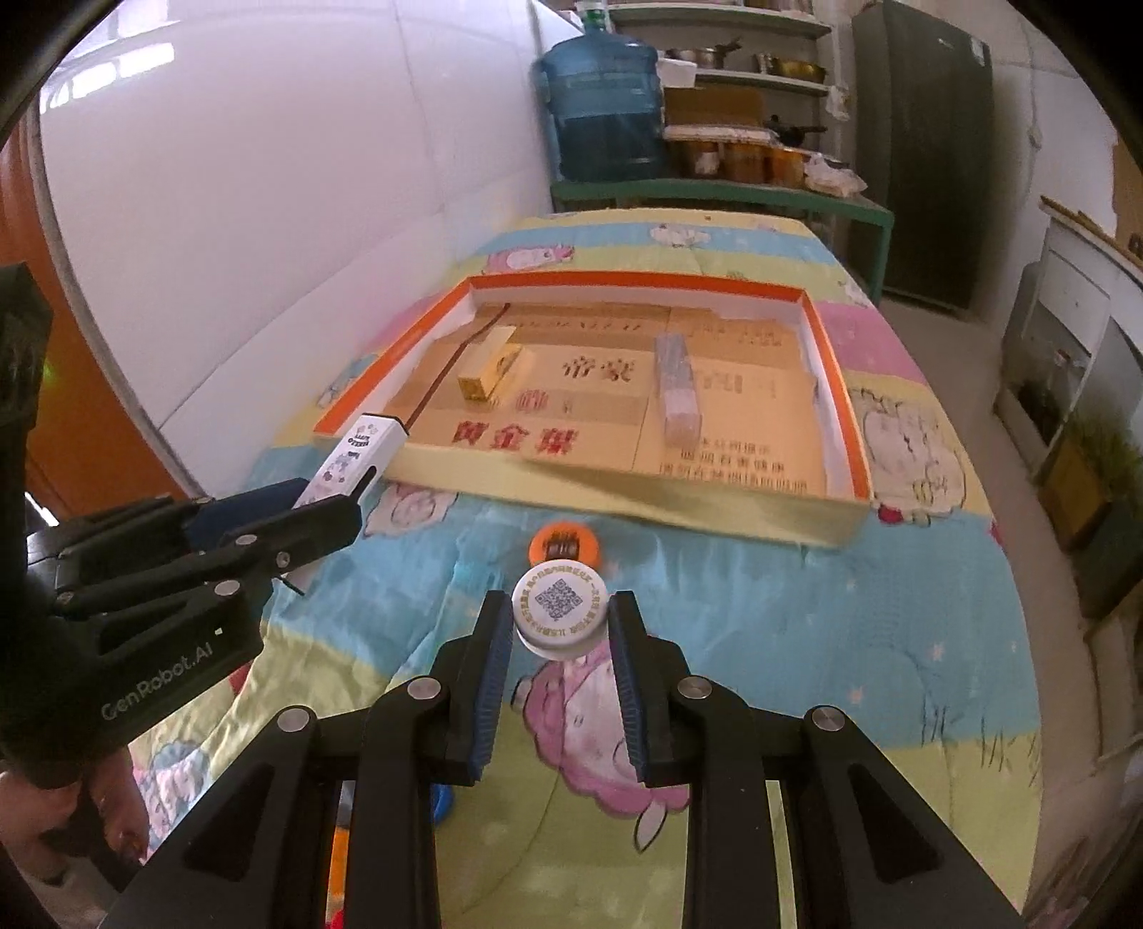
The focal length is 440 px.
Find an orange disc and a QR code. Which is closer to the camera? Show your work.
Orange disc: pixel (561, 540), depth ≈ 18.8 cm
QR code: pixel (557, 598), depth ≈ 12.7 cm
Depths: 12.7 < 18.8
Answer: QR code
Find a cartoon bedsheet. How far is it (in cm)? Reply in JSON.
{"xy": [902, 627], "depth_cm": 14.3}
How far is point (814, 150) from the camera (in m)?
1.347
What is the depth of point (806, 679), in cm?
14.0
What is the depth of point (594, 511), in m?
0.206
